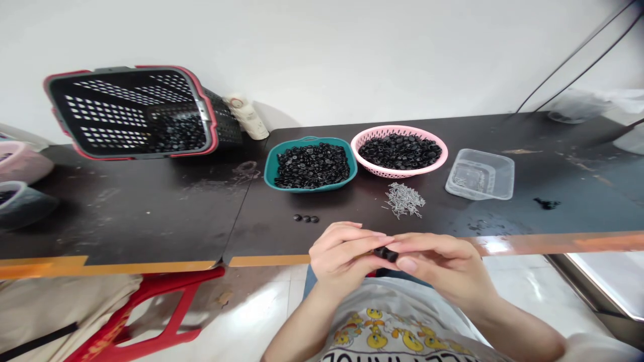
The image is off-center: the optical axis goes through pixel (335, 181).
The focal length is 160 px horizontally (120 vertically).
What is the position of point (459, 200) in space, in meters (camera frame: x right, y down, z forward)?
(0.300, 0.062, 0.385)

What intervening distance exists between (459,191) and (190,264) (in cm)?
62.9

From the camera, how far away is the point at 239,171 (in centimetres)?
49.1

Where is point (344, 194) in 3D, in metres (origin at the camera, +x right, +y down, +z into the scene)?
(0.024, 0.046, 0.419)

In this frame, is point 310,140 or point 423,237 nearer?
point 423,237

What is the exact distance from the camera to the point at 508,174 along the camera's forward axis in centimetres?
36.4

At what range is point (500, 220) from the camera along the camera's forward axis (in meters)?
0.35

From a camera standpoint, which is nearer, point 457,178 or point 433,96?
point 457,178

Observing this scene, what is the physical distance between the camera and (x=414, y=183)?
0.42m

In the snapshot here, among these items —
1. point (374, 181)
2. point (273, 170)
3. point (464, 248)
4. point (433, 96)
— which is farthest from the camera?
point (433, 96)

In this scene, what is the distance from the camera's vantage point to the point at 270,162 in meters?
0.40

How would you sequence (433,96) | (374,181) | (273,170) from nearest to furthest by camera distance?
(273,170) → (374,181) → (433,96)

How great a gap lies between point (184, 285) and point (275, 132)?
101.1 centimetres

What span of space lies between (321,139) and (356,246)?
384 millimetres

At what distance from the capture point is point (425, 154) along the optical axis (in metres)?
0.39

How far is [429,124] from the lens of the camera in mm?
627

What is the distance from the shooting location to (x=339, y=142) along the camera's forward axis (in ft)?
1.44

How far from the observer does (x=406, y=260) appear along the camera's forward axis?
13.4 cm

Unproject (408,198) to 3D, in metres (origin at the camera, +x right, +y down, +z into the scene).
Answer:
(0.175, 0.057, 0.385)

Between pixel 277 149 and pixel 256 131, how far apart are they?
20.4 cm

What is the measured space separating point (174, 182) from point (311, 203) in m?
0.44

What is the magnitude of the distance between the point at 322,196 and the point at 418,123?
1.797 feet
